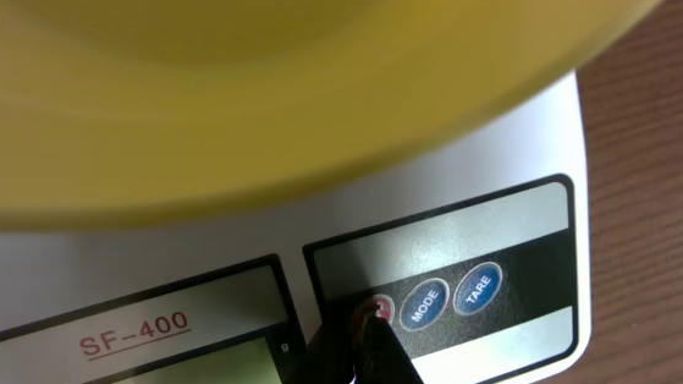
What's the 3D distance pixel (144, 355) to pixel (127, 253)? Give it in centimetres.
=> Around 2.4 cm
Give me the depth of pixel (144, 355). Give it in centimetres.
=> Around 8.8 cm
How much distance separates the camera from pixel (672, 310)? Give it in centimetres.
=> Around 13.1 cm
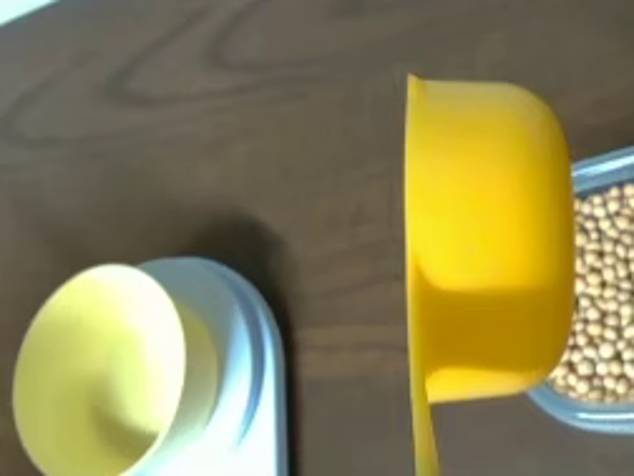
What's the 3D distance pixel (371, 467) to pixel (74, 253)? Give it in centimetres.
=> Around 28.3 cm
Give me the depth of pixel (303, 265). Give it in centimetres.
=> Around 50.2 cm
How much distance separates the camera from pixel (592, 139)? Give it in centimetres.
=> Around 43.1 cm
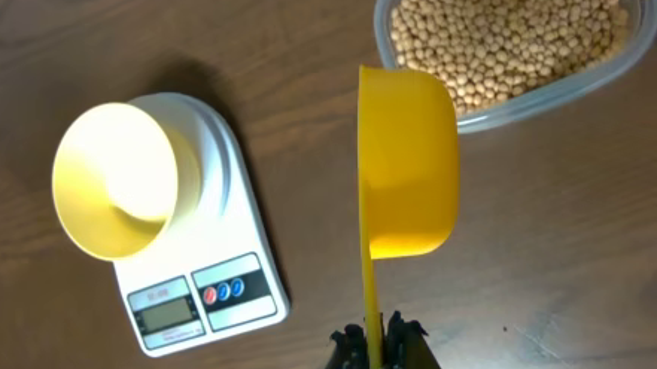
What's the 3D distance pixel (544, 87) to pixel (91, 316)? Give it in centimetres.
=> Around 46.1 cm
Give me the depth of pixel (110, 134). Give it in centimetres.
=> Around 40.0 cm
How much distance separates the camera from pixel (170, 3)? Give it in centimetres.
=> Around 46.7 cm
